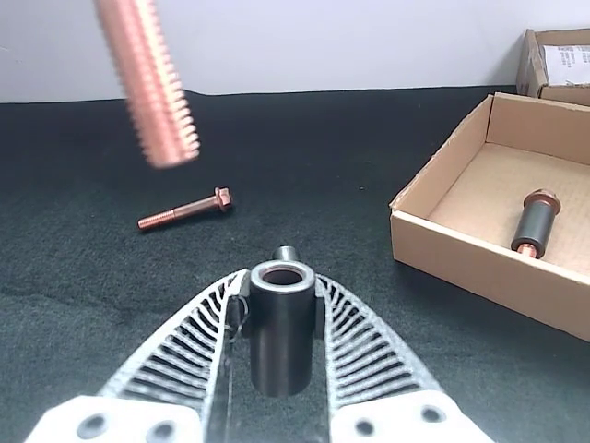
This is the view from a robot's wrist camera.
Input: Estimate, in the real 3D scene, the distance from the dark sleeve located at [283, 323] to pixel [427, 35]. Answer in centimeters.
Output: 35.9 centimeters
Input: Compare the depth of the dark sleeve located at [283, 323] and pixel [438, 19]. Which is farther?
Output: pixel [438, 19]
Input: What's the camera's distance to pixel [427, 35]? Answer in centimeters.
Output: 39.2 centimeters
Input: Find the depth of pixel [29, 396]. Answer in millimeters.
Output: 250 millimeters
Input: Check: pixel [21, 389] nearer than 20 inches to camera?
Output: yes
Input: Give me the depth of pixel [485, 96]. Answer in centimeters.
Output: 39.8 centimeters
